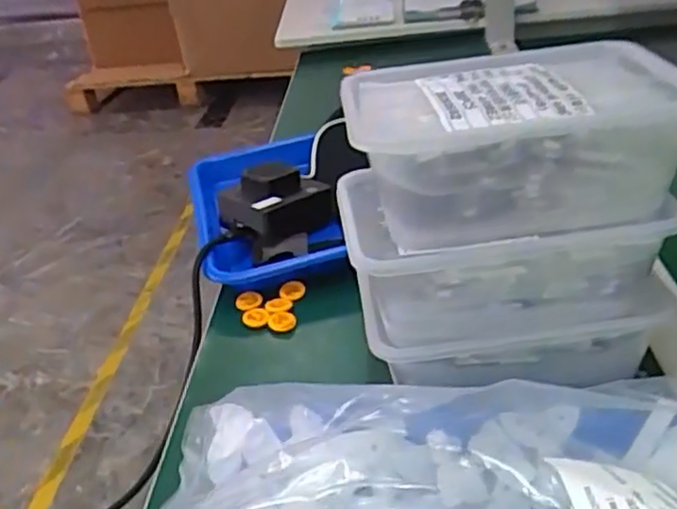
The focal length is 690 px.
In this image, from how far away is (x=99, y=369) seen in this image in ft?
5.077

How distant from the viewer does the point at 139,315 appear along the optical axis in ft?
5.616

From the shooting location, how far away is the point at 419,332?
364 millimetres

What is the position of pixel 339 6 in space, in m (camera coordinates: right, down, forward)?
(0.002, -0.440, 1.210)

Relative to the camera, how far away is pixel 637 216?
33.5cm

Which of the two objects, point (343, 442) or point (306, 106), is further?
point (306, 106)

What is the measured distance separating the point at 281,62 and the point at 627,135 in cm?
242.2

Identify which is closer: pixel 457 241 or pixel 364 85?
pixel 457 241

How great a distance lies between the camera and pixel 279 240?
57.0 centimetres

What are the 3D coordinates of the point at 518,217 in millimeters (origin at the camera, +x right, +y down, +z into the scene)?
(88, -18, 332)

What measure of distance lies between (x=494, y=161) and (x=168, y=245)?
5.826 ft

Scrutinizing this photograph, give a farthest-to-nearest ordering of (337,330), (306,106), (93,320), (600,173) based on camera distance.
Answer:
(93,320) > (306,106) > (337,330) > (600,173)

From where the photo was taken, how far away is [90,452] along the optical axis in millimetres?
1339

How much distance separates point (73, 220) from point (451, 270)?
1.984 metres

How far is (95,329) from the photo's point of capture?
5.772 ft

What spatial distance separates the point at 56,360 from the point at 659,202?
59.55 inches

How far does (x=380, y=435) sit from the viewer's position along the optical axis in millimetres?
345

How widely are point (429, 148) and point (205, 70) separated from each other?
8.214ft

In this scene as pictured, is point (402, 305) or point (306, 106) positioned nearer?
point (402, 305)

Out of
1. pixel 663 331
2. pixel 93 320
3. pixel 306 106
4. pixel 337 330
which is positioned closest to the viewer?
pixel 663 331

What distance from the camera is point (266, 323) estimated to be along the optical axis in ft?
1.633

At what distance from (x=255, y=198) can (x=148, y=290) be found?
50.44 inches

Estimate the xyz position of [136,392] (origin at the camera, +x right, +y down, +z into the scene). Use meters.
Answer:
(-0.421, 0.287, 1.453)
